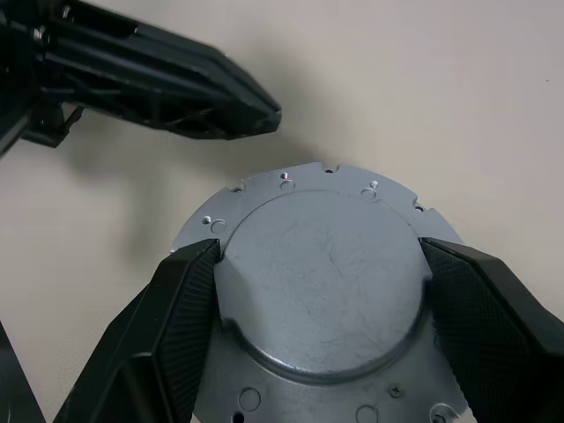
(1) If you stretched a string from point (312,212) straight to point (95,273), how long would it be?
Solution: About 3.6 in
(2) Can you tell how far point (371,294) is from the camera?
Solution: About 3.4 in
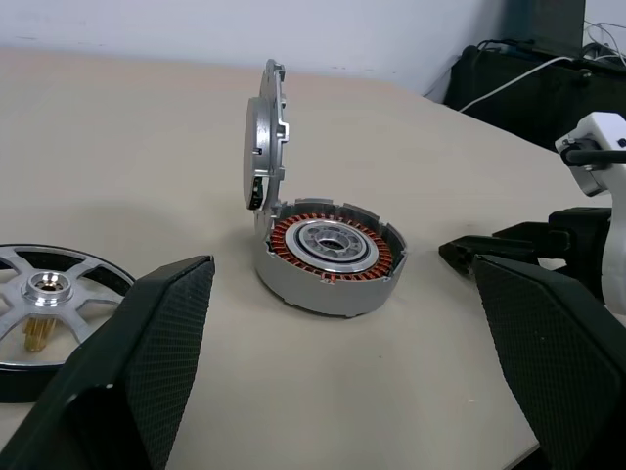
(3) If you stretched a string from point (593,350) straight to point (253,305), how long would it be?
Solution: About 6.8 in
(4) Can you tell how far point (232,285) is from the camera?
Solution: About 8.9 in
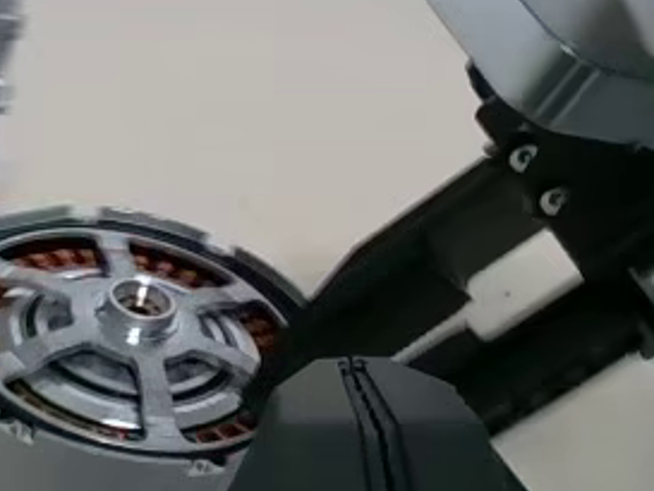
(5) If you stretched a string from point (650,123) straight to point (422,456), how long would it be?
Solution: About 2.8 in
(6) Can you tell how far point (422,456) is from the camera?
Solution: About 2.8 in
